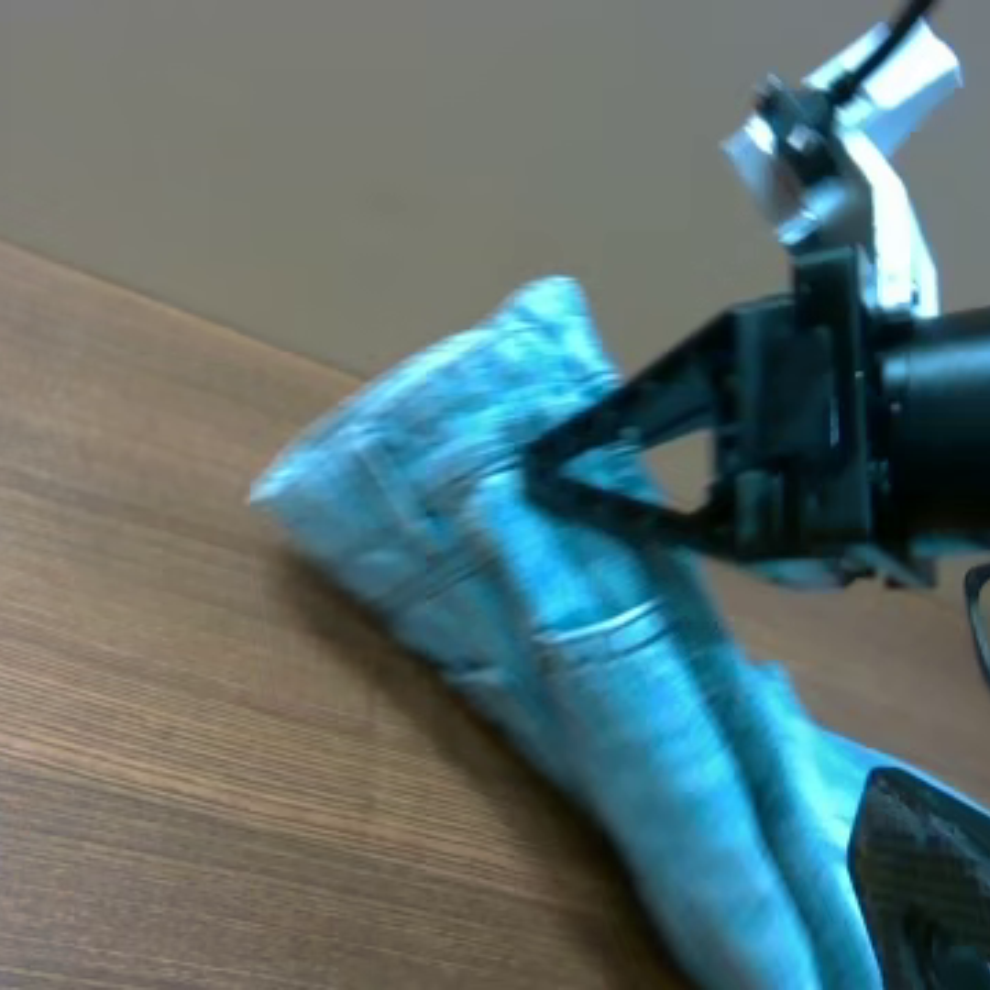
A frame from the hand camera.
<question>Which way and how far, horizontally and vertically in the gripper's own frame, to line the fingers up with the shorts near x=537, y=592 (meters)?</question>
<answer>Right: 0.034 m and down: 0.072 m</answer>
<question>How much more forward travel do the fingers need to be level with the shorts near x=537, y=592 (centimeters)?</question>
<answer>16.0 cm</answer>
